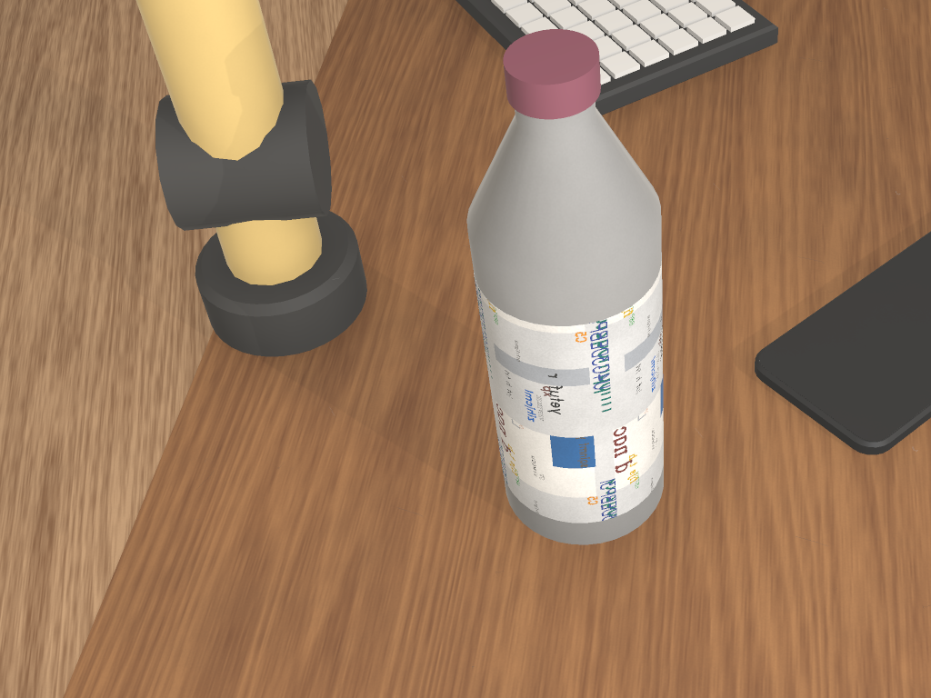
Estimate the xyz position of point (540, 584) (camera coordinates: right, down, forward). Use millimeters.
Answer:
(30, 94, 543)

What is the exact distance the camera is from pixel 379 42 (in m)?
0.823

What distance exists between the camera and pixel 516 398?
501 mm

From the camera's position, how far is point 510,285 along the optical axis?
457 mm

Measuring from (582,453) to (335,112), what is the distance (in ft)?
1.120

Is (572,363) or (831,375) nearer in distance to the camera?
(572,363)

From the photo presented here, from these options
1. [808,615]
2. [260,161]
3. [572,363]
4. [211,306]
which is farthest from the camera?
[211,306]

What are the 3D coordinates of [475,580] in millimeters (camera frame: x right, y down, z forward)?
(4, 93, 548)

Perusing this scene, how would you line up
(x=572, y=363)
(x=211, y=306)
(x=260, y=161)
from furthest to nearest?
(x=211, y=306) > (x=260, y=161) > (x=572, y=363)

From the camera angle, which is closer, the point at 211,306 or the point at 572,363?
the point at 572,363

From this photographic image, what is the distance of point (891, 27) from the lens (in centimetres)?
77.5

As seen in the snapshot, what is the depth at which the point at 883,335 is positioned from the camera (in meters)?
0.603

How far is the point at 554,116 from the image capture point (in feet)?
1.383

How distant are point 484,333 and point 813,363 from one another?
17.6 centimetres

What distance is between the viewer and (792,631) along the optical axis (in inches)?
20.31

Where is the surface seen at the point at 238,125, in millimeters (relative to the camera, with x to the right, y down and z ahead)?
(-94, -93, 564)

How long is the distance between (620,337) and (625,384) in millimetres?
25

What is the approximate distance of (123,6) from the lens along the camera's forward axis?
34.90 inches

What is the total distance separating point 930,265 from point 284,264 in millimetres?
299

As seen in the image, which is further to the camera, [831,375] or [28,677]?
[831,375]

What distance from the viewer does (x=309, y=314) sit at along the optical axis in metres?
0.628

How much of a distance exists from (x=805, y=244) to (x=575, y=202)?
0.258 m

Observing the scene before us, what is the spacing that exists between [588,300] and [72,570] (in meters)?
0.264
